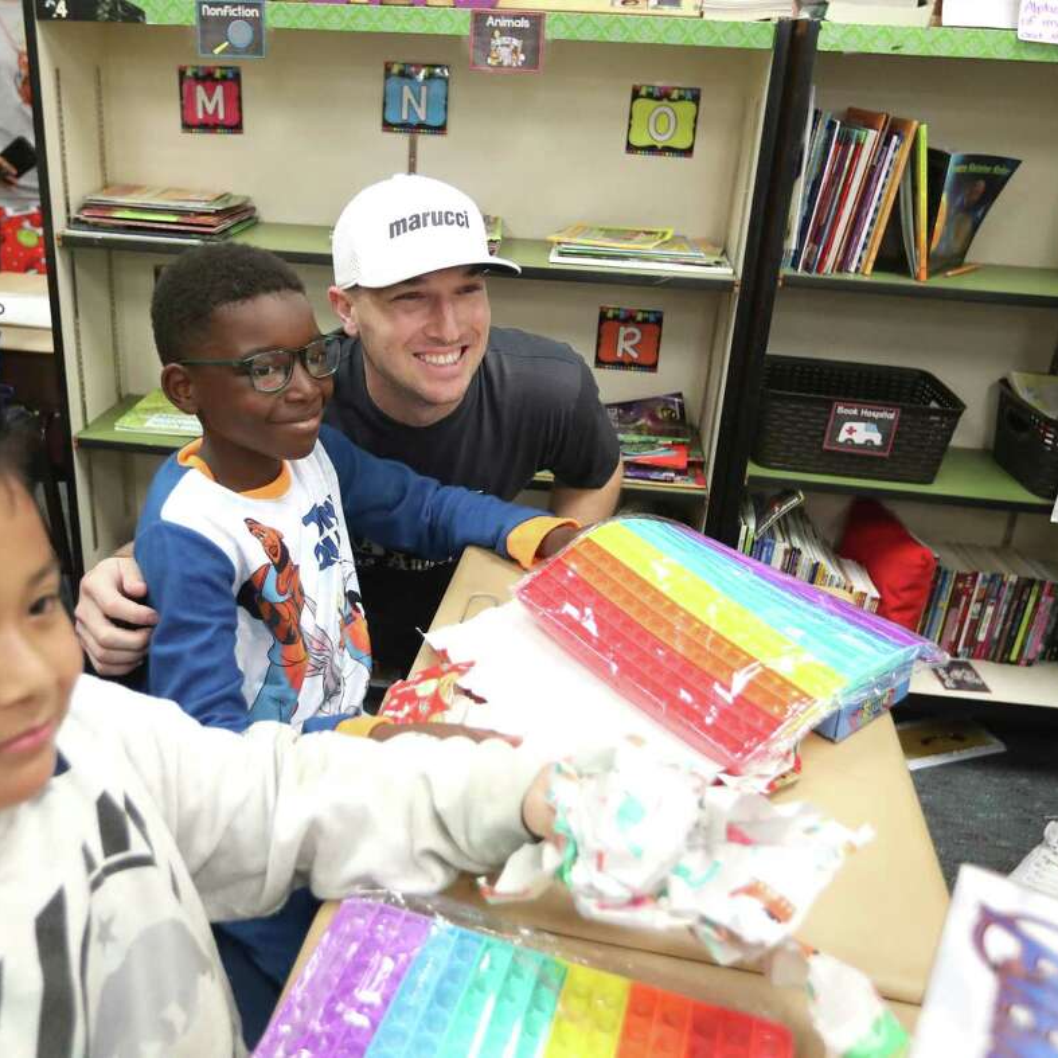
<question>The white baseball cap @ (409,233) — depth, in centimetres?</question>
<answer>~137.7 centimetres.</answer>
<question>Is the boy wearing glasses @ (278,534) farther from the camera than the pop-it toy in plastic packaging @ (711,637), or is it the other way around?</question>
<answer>The boy wearing glasses.</answer>
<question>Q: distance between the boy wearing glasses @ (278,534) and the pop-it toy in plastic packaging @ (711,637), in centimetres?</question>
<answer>~40.6 centimetres.</answer>
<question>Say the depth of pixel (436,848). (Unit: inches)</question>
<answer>~35.7 inches.</answer>
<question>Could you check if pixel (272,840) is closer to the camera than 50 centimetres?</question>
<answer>No.</answer>
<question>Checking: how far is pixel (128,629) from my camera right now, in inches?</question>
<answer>~46.2 inches.</answer>
